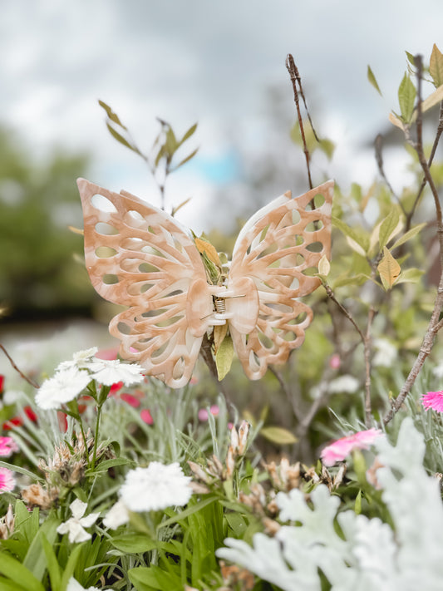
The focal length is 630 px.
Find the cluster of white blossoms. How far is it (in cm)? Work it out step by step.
Location: (83, 376)
Endpoints: (37, 392), (135, 363)
Size in pixels = sqrt((135 - 37)**2 + (392 - 363)**2) = 102 px
Actual size ~ 4.8 cm
Distance from the camera = focal length * actual size / size in pixels = 630 * 4.8 / 102 = 29.6 cm
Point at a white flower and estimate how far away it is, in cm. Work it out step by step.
Location: (155, 487)
Endpoints: (120, 493), (189, 481)
Size in pixels = sqrt((189 - 120)**2 + (493 - 481)**2) = 70 px
Actual size ~ 2.9 cm
Distance from the camera = focal length * actual size / size in pixels = 630 * 2.9 / 70 = 26.1 cm
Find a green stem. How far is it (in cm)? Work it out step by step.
Location: (95, 437)
Endpoints: (92, 469), (100, 405)
Size in pixels = sqrt((100 - 92)**2 + (469 - 405)**2) = 64 px
Actual size ~ 3.1 cm
Distance from the camera = focal length * actual size / size in pixels = 630 * 3.1 / 64 = 30.5 cm
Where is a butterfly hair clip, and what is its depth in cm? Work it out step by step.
Location: (187, 288)
Endpoints: (90, 276), (319, 281)
Size in pixels = sqrt((319 - 90)**2 + (281 - 276)**2) = 229 px
Actual size ~ 12.5 cm
Distance from the camera = focal length * actual size / size in pixels = 630 * 12.5 / 229 = 34.4 cm
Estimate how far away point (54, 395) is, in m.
0.287
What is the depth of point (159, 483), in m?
0.264
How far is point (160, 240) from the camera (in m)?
0.331
